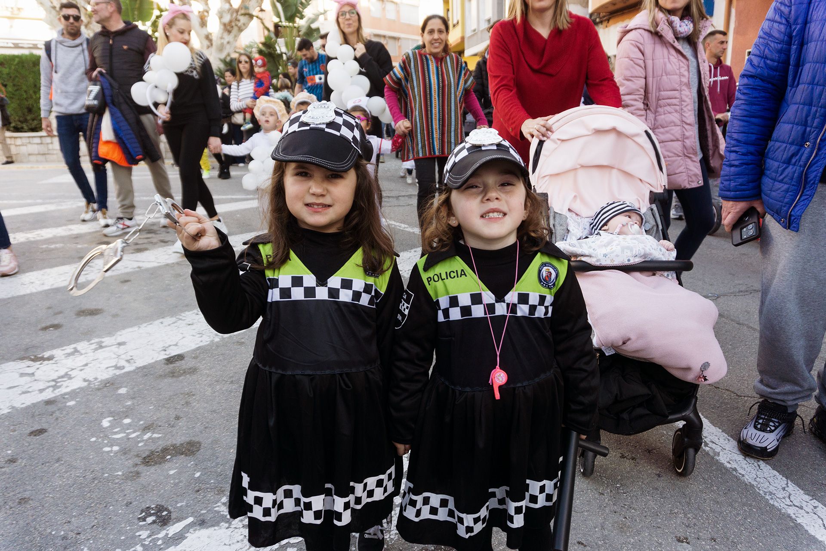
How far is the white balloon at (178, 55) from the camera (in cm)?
502.0
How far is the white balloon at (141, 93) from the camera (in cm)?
528.5
